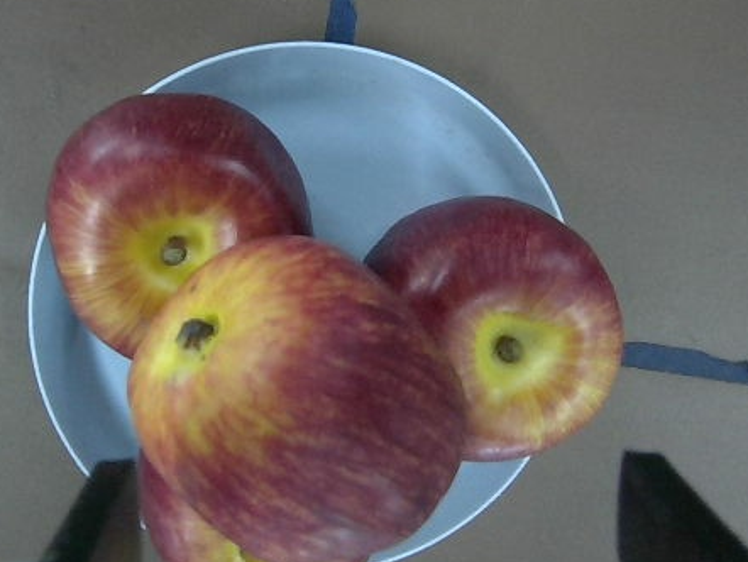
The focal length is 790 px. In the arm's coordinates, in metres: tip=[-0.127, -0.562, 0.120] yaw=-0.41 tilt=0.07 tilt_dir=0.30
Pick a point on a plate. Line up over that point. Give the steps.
Plate: pixel (383, 136)
Going straight down, the gripper lands at: (375, 476)
Error right in the picture ≈ 0.018 m
Error up in the picture ≈ 0.070 m
Picture right, in the arm's axes = (cos(yaw), sin(yaw)) = (cos(-0.41), sin(-0.41)) = (0.917, -0.399)
Picture up, in the arm's axes = (-sin(yaw), cos(yaw)) = (0.399, 0.917)
Move = error right × picture right + error up × picture up = 0.018 × (0.917, -0.399) + 0.070 × (0.399, 0.917) = (0.044, 0.057) m
Target = tip + move = (-0.127, -0.562) + (0.044, 0.057) = (-0.083, -0.505) m
Length of the move = √(0.044² + 0.057²) = 0.072 m
Lined up before moving (within 0.02 m)? 0.072 ≥ 0.02, so no
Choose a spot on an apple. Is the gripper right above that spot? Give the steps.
Apple: pixel (503, 283)
Going straight down, the gripper lands at: (375, 476)
Error right in the picture ≈ 0.042 m
Error up in the picture ≈ 0.029 m
Picture right, in the arm's axes = (cos(yaw), sin(yaw)) = (cos(-0.41), sin(-0.41)) = (0.917, -0.399)
Picture up, in the arm's axes = (-sin(yaw), cos(yaw)) = (0.399, 0.917)
Move = error right × picture right + error up × picture up = 0.042 × (0.917, -0.399) + 0.029 × (0.399, 0.917) = (0.050, 0.010) m
Target = tip + move = (-0.127, -0.562) + (0.050, 0.010) = (-0.077, -0.552) m
Length of the move = √(0.050² + 0.010²) = 0.051 m
Lined up (within 0.02 m)? 0.051 ≥ 0.02, so no
